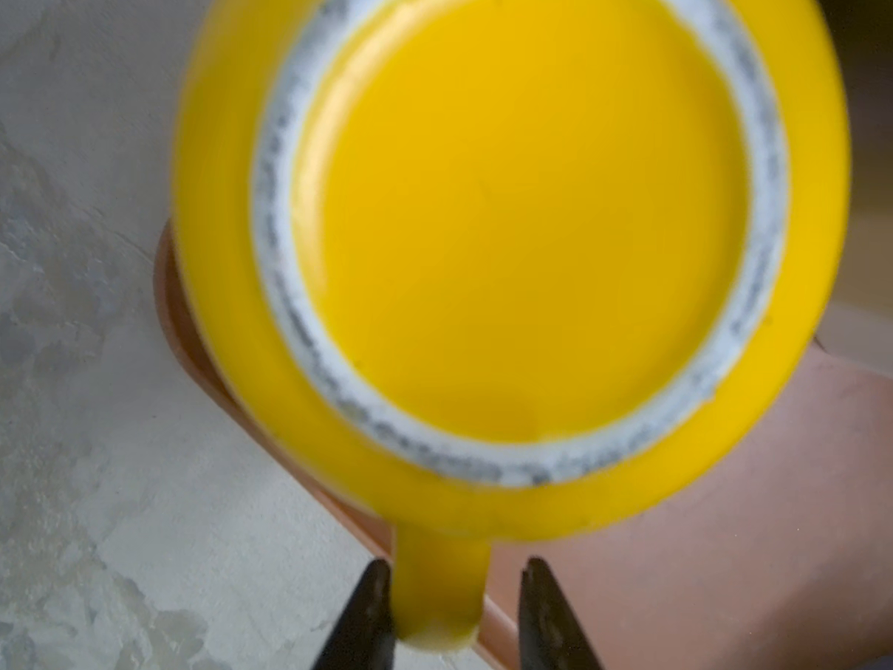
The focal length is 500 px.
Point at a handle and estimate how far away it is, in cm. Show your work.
Pixel: (449, 603)
Opposite edges: (391, 584), (482, 597)
Apparent span = sqrt((482 - 391)**2 + (597 - 584)**2) = 92 px
Actual span ~ 1.4 cm
Distance from the camera = focal length * actual span / apparent span = 500 * 1.4 / 92 = 7.6 cm
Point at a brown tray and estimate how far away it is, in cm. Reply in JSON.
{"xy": [883, 527], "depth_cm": 16.8}
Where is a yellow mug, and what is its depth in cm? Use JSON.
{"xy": [508, 210], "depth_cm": 5.0}
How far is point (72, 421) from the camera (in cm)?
16.0
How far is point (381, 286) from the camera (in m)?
0.051
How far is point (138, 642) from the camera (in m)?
0.175
